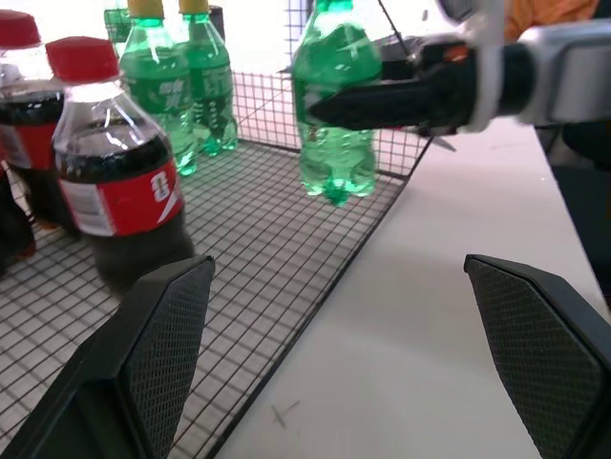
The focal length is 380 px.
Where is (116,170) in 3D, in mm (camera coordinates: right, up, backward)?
(-95, 30, -189)

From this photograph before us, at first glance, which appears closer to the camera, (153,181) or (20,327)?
(153,181)

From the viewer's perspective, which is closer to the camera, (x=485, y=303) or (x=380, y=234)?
(x=485, y=303)

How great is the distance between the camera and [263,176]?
0.396 meters

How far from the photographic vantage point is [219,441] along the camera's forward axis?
0.592 feet

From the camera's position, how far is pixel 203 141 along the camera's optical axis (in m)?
0.420

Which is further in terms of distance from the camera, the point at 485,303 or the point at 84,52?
the point at 84,52

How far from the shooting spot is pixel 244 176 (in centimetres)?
39.6

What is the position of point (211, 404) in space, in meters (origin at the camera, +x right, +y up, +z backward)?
(-0.049, -0.090, -0.196)

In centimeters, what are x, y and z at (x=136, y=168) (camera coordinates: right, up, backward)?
(-8.7, 3.2, -19.3)

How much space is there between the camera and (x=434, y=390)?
0.672 feet

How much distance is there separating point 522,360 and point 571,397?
14 millimetres

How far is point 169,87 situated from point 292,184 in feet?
0.471

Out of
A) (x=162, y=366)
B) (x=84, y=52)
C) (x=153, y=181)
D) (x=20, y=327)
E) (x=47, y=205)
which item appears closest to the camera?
(x=162, y=366)

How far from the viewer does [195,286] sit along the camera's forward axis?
90 mm

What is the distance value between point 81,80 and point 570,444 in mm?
217

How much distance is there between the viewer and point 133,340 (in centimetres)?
6.2

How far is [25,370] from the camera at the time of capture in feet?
0.687

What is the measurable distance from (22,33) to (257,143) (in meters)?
0.256

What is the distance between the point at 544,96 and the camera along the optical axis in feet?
0.740

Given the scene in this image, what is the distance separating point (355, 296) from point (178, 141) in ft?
0.751

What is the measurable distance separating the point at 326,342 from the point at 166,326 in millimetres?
171

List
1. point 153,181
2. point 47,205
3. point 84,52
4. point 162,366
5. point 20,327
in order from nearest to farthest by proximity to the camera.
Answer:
point 162,366 < point 84,52 < point 153,181 < point 20,327 < point 47,205
